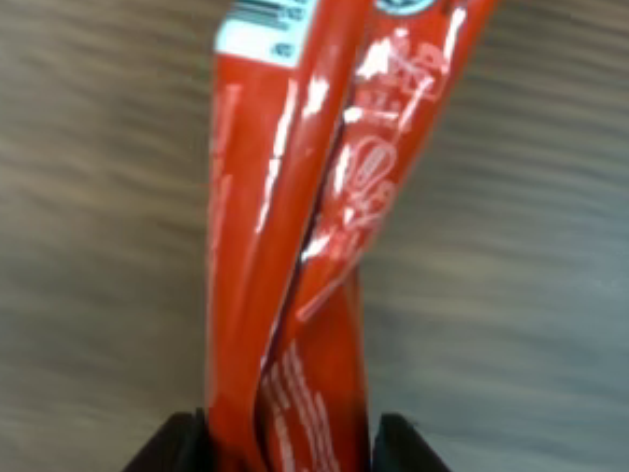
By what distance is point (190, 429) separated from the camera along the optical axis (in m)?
0.086

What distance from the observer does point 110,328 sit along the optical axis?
0.337 ft

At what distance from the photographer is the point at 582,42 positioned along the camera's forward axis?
0.343ft

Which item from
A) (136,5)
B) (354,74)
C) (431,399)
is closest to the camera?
(354,74)

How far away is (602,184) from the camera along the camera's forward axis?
110 millimetres

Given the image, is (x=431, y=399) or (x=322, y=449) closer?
(x=322, y=449)

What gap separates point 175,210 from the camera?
0.330 ft

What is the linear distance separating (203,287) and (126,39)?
0.122 feet

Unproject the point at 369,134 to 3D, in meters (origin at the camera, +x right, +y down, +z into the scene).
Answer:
(0.006, -0.011, 0.075)

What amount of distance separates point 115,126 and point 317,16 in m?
0.038

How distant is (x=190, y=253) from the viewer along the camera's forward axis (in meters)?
0.102

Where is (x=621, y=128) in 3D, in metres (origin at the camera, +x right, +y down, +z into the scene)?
(0.047, -0.017, 0.109)

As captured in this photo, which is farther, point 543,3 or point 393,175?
point 543,3

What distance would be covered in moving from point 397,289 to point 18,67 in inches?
2.50

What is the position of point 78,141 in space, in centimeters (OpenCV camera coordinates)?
(-3.3, -1.3, 9.6)

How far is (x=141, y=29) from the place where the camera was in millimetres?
94

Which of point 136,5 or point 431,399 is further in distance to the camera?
point 431,399

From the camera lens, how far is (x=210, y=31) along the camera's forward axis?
3.77 inches

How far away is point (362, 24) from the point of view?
2.83 inches

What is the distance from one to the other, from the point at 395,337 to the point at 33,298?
0.178ft

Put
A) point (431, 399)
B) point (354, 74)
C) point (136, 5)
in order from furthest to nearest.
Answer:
point (431, 399) > point (136, 5) > point (354, 74)

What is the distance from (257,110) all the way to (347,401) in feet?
0.122
